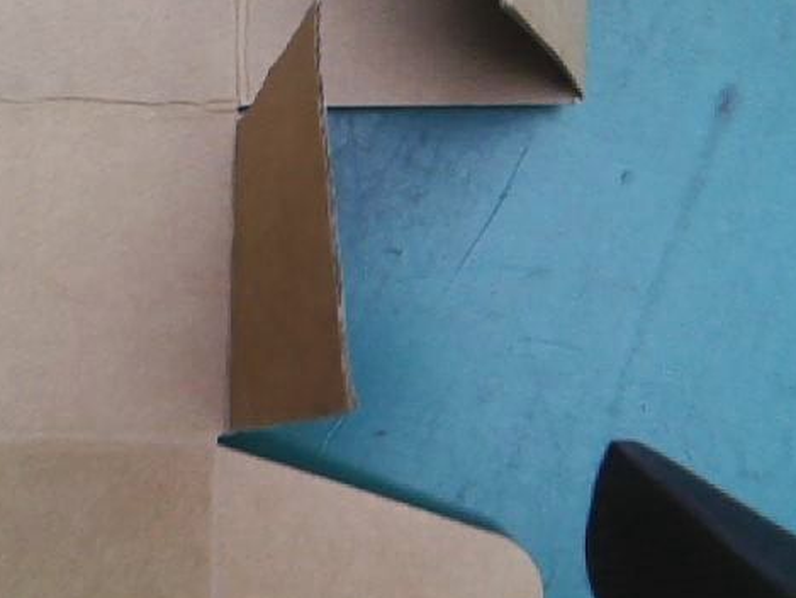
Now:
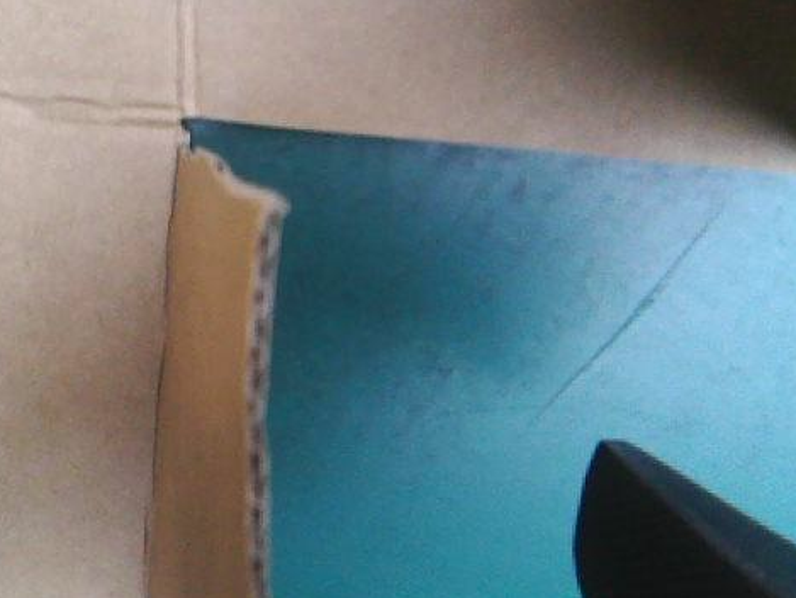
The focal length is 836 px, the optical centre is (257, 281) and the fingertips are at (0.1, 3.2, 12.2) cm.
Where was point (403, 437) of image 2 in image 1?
[379, 300]
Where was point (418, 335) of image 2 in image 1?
[379, 230]
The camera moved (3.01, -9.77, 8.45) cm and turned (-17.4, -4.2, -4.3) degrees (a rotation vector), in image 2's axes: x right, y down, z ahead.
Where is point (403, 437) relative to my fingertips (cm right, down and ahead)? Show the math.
In image 1: (379, 300)
Lens distortion: small
Without the rotation = (379, 300) rotated by (17.4, 4.2, 4.3) degrees = (457, 51)
Disparity in y = 51 - 437 = -386 px
Pixels from centre = 51 - 281 = -230 px
Depth = (focal length · move down - pixels from centre · move ahead) / disparity = (836 · (-9.77) - (-230) · 8.45) / (-386) = (-8167.72 - (-1943.5)) / (-386) = -6224.22 / (-386) = 16.1 cm
Right of the camera = (x - centre x) · depth / focal length = (403 - 257) · 16.1 / 836 = 2.8 cm
Down from the camera = (y - centre y) · depth / focal length = (437 - 281) · 16.1 / 836 = 3.0 cm
From the fingertips = (right, down, depth) - fingertips = (2.8, 3.0, 16.1) - (0.1, 3.2, 12.2) = (2.7, -0.2, 3.9) cm
Would closing now pinch that exact spot? no
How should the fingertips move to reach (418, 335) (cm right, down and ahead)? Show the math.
In image 1: (379, 230)
Lens distortion: small
Without the rotation = (379, 230) rotated by (17.4, 4.2, 4.3) degrees = (467, -28)
Disparity in y = -28 - 335 = -363 px
Pixels from centre = -28 - 281 = -309 px
Depth = (focal length · move down - pixels from centre · move ahead) / disparity = (836 · (-9.77) - (-309) · 8.45) / (-363) = (-8167.72 - (-2611.05)) / (-363) = -5556.67 / (-363) = 15.3 cm
Right of the camera = (x - centre x) · depth / focal length = (418 - 257) · 15.3 / 836 = 2.9 cm
Down from the camera = (y - centre y) · depth / focal length = (335 - 281) · 15.3 / 836 = 1.0 cm
From the fingertips = (right, down, depth) - fingertips = (2.9, 1.0, 15.3) - (0.1, 3.2, 12.2) = (2.8, -2.2, 3.1) cm
Would closing now pinch that exact spot? no
